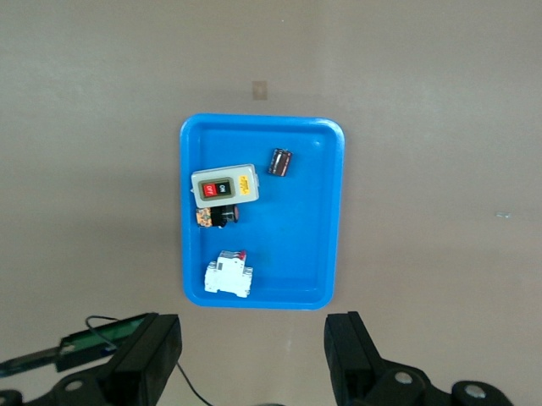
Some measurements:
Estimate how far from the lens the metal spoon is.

Not in this picture

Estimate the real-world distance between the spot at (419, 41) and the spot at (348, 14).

12.1 centimeters

